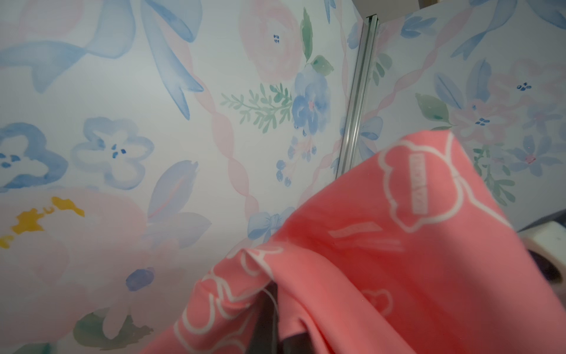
Need the closer of point (77,223) and point (259,238) to the camera.
(A) point (259,238)
(B) point (77,223)
-> (B) point (77,223)
Given point (375,136) and point (488,79), return the one closer to the camera.
(A) point (375,136)
(B) point (488,79)
-> (B) point (488,79)
What's the camera's distance to point (154,315)?
(A) 274 millimetres
(B) 127 millimetres
-> (A) 274 millimetres
What distance separates point (501,24) from the camera?
(A) 854 millimetres
(B) 1802 millimetres
(C) 405 millimetres
(D) 3804 millimetres
-> (C) 405 millimetres
camera to point (486,106) distance pls
(A) 408 millimetres
(B) 110 millimetres
(C) 212 millimetres
-> (A) 408 millimetres
